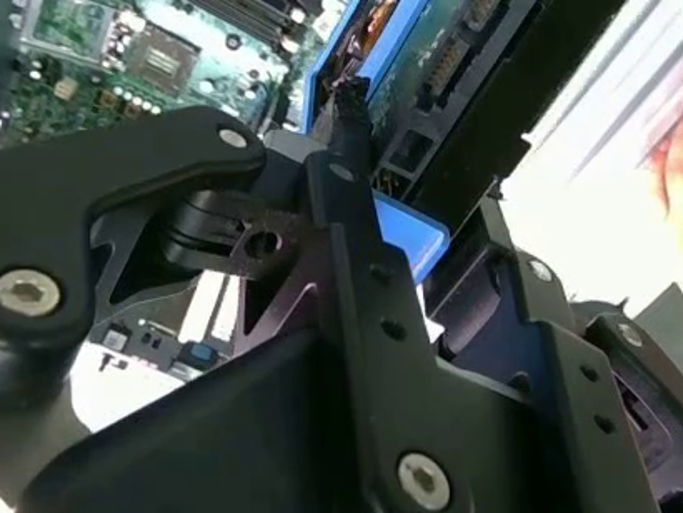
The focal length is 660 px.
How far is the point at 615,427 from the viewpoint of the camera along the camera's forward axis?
85mm

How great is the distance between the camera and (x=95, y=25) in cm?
44.2

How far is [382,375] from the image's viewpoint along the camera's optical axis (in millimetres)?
75

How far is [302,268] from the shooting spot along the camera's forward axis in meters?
0.10

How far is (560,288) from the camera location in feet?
0.40

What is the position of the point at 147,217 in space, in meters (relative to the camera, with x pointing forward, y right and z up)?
(0.094, -0.028, 0.006)

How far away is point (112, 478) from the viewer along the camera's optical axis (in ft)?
0.19

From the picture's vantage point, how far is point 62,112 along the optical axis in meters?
0.48

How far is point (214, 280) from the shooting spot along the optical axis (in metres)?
0.52

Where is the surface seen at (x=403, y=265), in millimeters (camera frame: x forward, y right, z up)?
(97, 9, -1)

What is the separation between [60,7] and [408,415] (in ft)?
1.48

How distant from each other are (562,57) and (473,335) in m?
0.05

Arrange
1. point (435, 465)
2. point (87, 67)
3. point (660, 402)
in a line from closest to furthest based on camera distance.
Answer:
point (435, 465), point (660, 402), point (87, 67)

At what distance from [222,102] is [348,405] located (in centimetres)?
43.2

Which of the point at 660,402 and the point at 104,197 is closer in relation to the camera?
the point at 104,197

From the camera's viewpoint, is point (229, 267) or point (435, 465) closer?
point (435, 465)

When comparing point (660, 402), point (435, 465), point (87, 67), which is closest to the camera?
point (435, 465)

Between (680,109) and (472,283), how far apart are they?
1.387 ft

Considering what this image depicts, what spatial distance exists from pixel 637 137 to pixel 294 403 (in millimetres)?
484

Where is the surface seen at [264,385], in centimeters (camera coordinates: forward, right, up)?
(7.5, -0.9, -1.4)

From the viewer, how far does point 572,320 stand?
117mm

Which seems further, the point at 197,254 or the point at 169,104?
the point at 169,104
